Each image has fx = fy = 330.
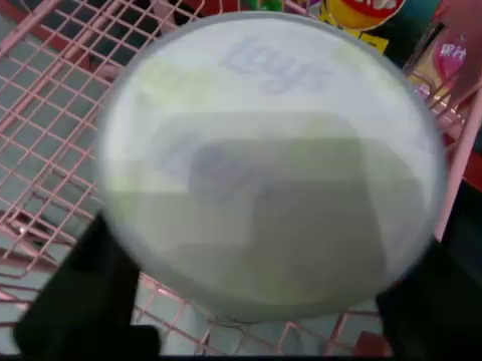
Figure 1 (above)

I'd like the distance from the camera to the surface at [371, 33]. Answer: About 0.163 metres.
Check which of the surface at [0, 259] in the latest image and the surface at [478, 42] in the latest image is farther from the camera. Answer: The surface at [0, 259] in the latest image.
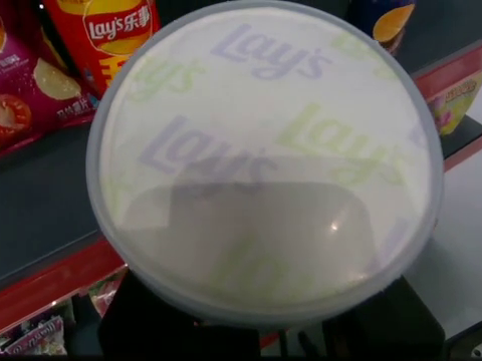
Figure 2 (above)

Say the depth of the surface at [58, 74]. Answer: About 0.361 metres.
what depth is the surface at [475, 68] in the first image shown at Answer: About 0.199 metres.
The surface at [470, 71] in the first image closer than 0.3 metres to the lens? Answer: Yes.
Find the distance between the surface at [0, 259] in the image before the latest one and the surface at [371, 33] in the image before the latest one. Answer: About 0.332 metres.
